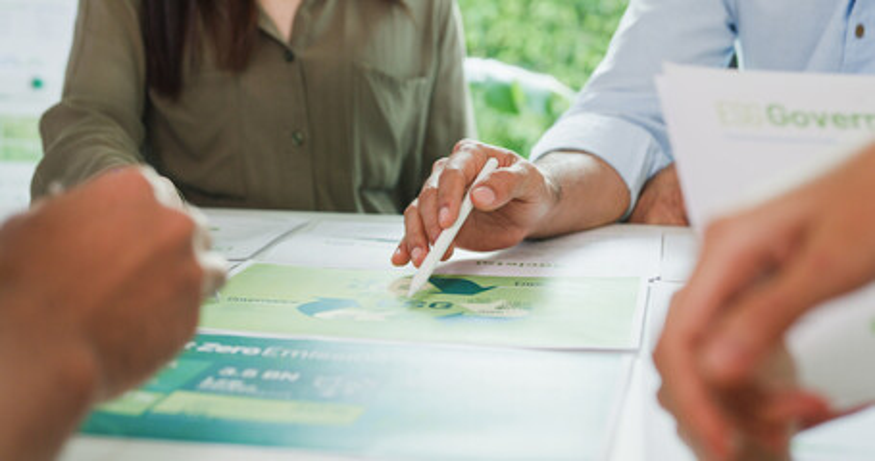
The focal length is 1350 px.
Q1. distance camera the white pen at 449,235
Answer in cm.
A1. Approximately 102.2 cm.

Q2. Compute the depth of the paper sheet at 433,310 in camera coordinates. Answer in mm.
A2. That's 934 mm.

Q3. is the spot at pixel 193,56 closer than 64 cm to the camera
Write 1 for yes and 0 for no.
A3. 0

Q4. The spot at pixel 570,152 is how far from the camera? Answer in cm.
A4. Looks like 127.3 cm.

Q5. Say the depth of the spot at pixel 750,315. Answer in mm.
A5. The camera is 627 mm from the spot at pixel 750,315.

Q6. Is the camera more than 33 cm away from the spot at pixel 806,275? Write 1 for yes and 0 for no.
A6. 1

